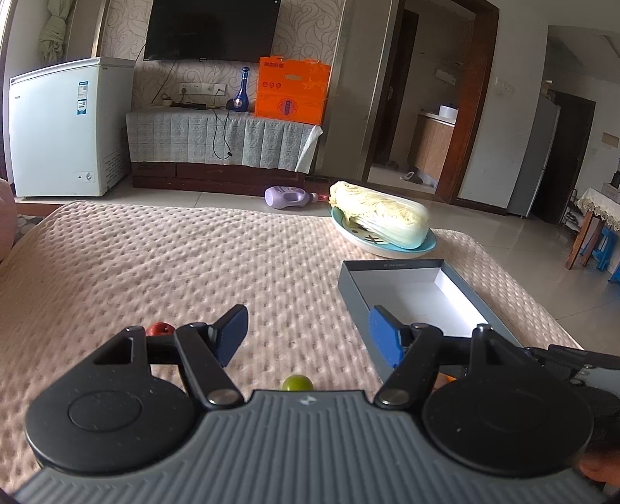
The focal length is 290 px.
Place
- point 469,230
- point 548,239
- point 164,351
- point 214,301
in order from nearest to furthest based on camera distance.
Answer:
point 164,351
point 214,301
point 469,230
point 548,239

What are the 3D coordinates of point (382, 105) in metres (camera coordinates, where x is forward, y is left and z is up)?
(2.021, -0.572, 1.068)

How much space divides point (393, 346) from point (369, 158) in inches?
89.66

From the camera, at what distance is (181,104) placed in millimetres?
1735

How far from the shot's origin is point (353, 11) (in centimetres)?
159.5

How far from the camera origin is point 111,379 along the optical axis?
5.6 centimetres

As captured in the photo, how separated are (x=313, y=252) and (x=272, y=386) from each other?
0.248 meters

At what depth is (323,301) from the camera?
354 mm

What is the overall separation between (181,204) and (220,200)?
0.246 metres

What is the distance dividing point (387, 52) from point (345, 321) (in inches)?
84.98

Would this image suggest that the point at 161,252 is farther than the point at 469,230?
No

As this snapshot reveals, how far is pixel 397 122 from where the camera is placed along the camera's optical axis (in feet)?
10.652

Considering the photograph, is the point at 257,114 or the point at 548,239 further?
the point at 548,239

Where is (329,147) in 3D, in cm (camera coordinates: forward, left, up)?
(210.8, -15.8, 72.6)

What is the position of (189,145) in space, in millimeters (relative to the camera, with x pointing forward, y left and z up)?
(1577, 725, 592)

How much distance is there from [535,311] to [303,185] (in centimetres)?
158.9

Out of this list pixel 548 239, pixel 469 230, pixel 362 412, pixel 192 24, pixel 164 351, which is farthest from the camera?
pixel 548 239

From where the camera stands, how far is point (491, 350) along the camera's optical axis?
79mm

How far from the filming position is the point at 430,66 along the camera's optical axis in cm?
289.0

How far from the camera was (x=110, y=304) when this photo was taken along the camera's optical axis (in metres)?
0.272

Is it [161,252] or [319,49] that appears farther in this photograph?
[319,49]

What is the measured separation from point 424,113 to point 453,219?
1624 millimetres

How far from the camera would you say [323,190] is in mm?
2002
